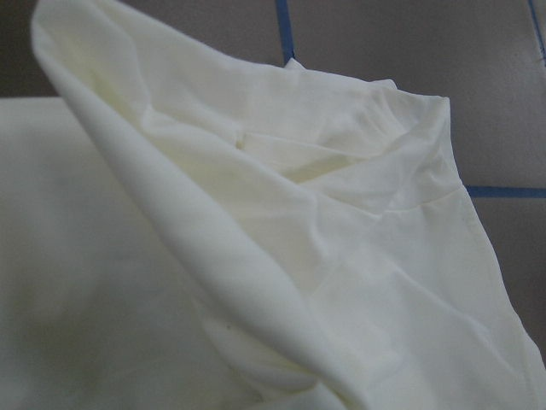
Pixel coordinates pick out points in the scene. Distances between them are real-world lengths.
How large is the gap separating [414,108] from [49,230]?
0.25m

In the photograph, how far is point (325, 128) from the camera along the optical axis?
0.805 feet

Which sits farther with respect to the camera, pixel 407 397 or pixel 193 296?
pixel 407 397

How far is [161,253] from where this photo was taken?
0.18 m

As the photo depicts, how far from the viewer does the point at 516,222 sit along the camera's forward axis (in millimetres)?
361

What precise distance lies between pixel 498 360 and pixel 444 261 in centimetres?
8.1

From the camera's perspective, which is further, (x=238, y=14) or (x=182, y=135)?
(x=238, y=14)

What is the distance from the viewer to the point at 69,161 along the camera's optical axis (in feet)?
0.56

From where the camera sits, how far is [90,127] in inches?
6.68

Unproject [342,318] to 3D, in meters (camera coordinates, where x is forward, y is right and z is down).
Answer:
(0.225, 0.039, 0.063)

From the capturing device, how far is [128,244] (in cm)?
17.4

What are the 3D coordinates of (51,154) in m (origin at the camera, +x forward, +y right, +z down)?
(0.167, -0.093, -0.022)

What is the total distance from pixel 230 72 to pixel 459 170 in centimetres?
21.8

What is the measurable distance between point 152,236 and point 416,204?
184 millimetres

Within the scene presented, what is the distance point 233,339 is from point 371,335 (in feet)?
0.31

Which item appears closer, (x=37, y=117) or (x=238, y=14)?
(x=37, y=117)

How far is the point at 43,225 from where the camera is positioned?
0.16 metres

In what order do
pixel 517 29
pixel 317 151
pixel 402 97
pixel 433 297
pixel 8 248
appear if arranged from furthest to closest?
pixel 517 29
pixel 402 97
pixel 433 297
pixel 317 151
pixel 8 248

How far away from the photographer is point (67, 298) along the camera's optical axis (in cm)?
16.0

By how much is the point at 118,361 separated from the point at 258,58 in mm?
184

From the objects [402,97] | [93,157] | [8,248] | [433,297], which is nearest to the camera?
[8,248]

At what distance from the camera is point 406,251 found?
0.27 metres

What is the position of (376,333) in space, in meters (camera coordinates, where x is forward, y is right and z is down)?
(0.236, 0.061, 0.075)
